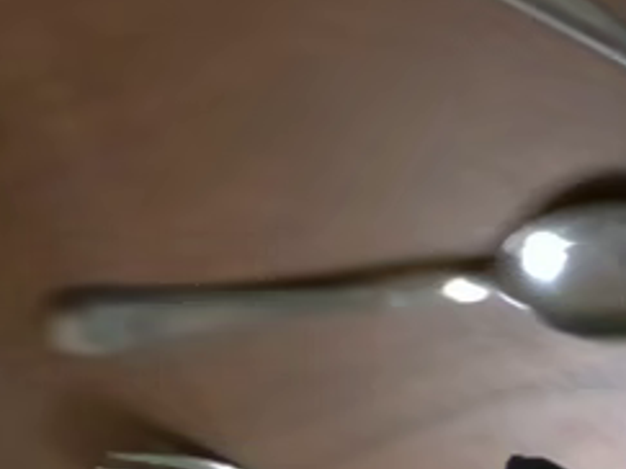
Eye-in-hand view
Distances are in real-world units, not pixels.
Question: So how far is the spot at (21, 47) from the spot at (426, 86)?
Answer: 11.0 centimetres

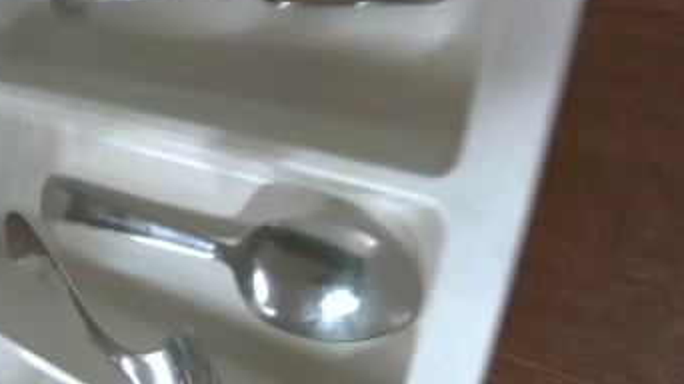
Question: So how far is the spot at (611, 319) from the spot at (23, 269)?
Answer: 24.9 centimetres

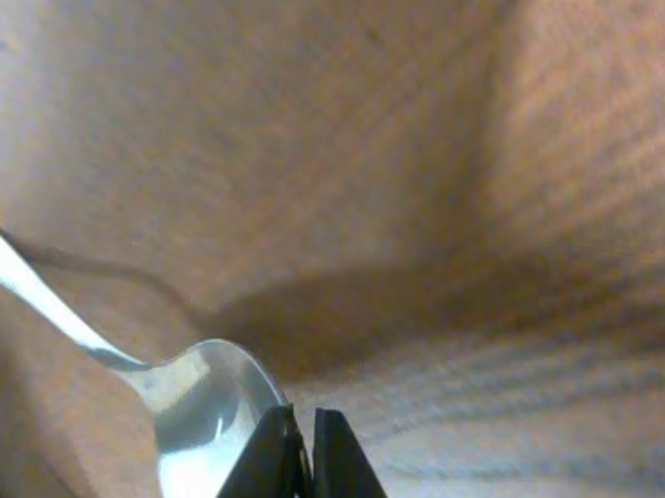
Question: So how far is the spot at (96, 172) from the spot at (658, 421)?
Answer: 13.7 centimetres

